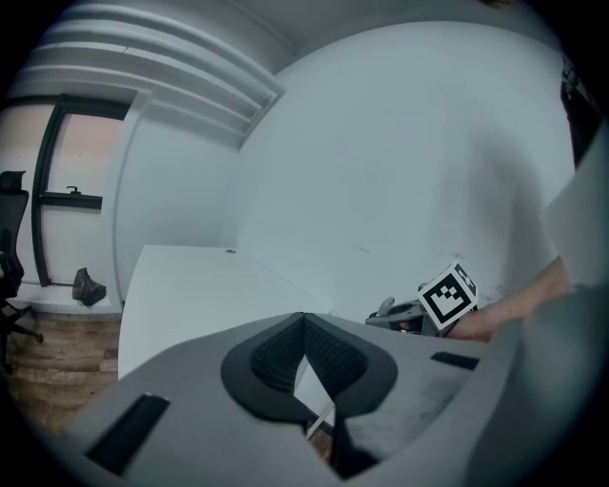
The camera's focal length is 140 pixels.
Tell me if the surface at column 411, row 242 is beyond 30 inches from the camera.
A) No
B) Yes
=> A
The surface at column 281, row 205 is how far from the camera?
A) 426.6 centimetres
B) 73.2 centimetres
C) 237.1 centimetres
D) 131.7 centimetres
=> B
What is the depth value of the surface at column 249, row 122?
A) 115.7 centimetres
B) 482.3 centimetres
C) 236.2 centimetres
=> A
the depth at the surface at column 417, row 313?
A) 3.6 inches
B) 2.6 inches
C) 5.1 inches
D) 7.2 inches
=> D
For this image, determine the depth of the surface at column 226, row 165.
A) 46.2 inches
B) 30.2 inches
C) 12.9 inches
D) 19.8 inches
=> A
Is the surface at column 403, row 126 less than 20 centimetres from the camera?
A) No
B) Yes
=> A
